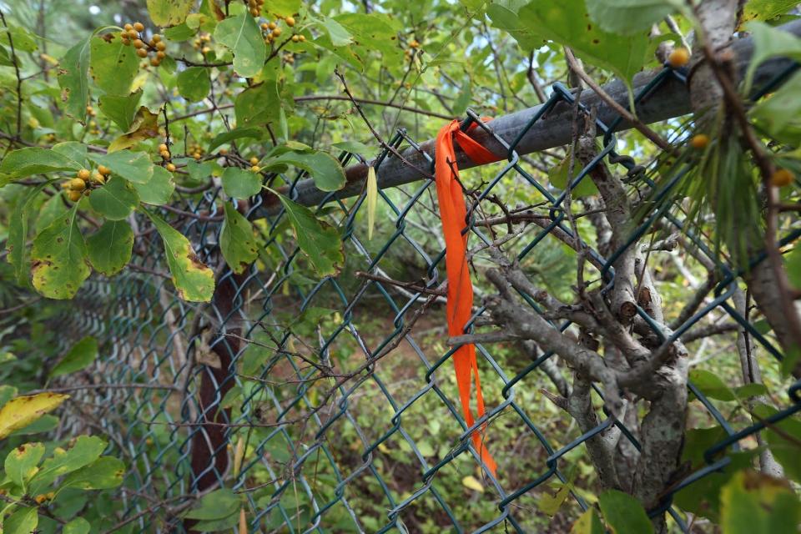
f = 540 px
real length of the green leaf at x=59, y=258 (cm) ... 6.3
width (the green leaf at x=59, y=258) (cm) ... 3.6
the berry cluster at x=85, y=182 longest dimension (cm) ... 3.0
